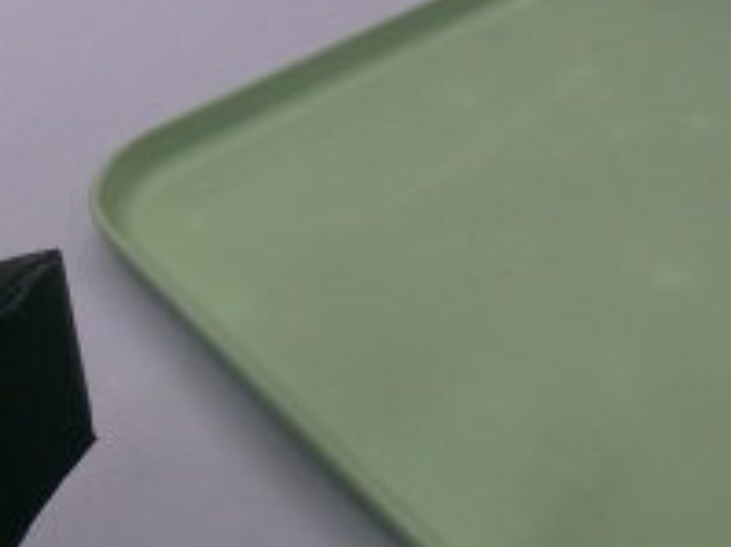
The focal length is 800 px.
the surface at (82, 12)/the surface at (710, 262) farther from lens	The surface at (82, 12).
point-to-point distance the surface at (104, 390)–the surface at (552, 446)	0.107 metres.
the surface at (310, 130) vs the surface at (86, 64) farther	The surface at (86, 64).
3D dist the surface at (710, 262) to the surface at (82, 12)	0.277 metres.
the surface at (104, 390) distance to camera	0.194 metres.
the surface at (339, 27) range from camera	0.325 metres.
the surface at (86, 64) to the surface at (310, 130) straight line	0.107 metres.
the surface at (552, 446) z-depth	0.173 metres.
